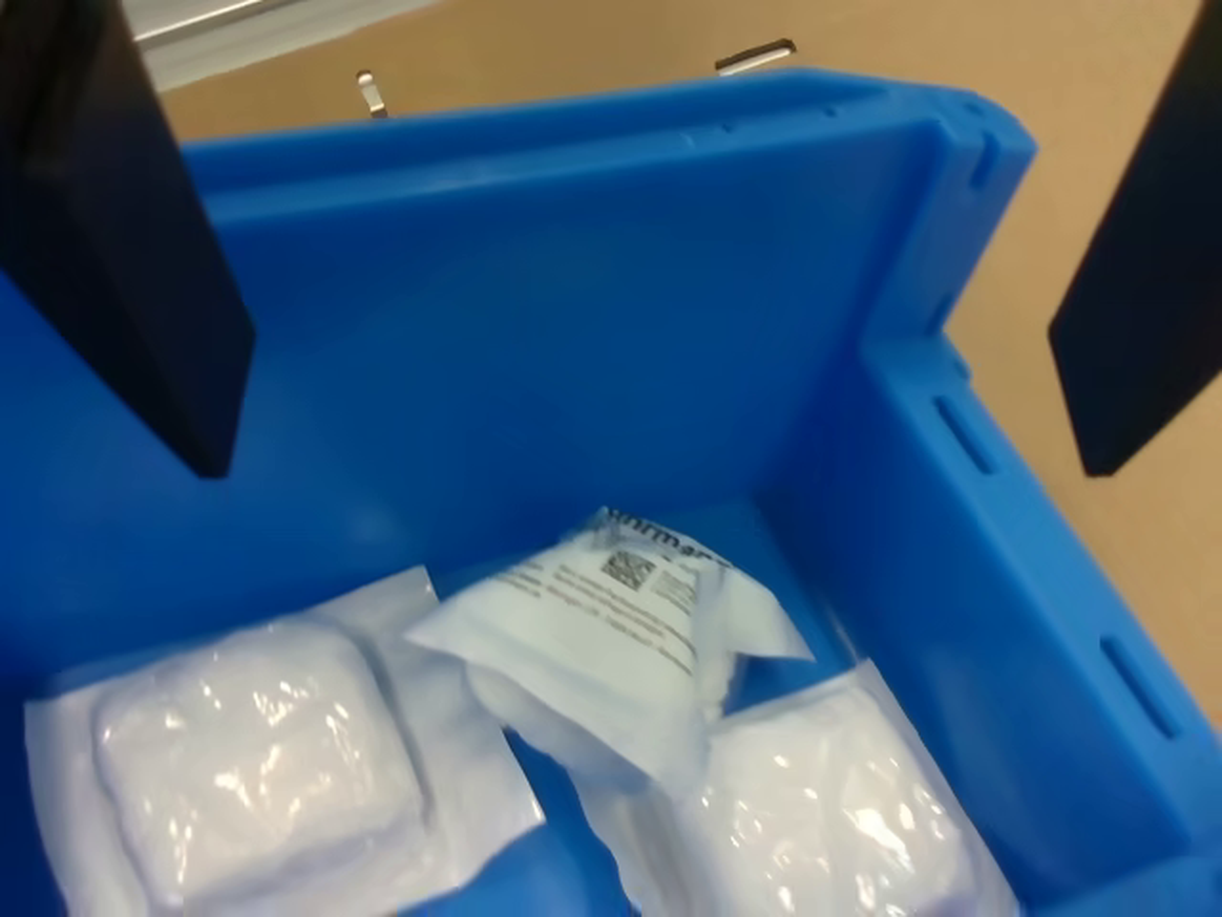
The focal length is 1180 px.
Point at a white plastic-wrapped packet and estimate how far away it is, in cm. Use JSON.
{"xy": [600, 648], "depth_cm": 22.6}
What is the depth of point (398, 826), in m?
0.233
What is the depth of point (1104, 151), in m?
0.360
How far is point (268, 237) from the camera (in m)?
0.184
